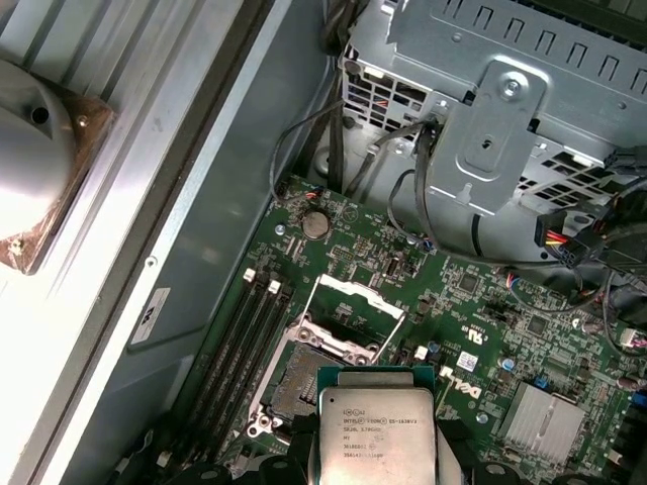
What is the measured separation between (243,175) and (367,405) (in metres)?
0.15

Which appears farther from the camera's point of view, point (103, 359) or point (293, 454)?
point (103, 359)

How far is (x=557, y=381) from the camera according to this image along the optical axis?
290mm

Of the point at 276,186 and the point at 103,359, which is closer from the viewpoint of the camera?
the point at 103,359

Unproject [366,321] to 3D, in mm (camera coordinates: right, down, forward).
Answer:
(32, 56, 301)

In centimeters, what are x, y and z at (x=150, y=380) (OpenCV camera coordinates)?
(-11.0, 8.4, 25.1)

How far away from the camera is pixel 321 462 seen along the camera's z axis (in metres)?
0.13

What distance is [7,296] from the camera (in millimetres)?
339

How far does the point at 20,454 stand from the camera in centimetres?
15.6

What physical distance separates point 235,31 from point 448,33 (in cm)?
13.1

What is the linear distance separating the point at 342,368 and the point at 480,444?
0.21 meters

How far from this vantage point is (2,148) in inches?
11.01

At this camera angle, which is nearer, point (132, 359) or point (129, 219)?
point (132, 359)

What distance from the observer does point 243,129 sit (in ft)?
0.66

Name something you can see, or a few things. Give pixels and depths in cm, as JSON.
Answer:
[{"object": "grey drive cage", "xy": [485, 132], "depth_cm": 22.5}, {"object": "cpu cover", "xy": [351, 289], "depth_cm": 30.3}, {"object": "chip", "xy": [376, 435], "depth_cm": 13.2}]

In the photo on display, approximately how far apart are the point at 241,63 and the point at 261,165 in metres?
0.10

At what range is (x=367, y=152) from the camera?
1.068ft

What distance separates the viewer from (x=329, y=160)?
0.32 metres
